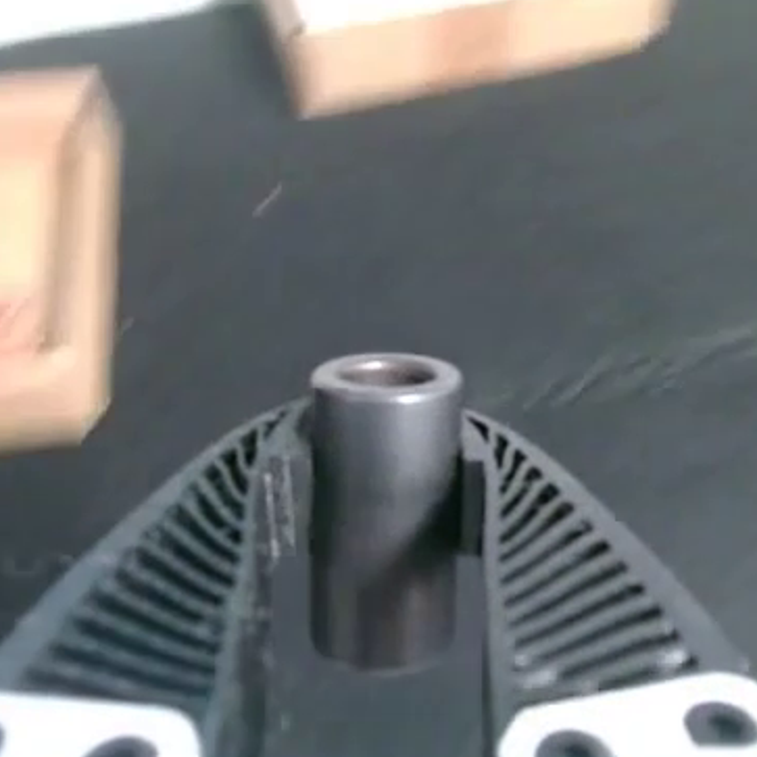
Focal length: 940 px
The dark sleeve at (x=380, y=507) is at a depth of 12.0 centimeters.
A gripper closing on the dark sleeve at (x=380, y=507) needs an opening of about 1.7 centimeters.
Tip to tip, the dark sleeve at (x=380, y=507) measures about 4.1 centimeters.
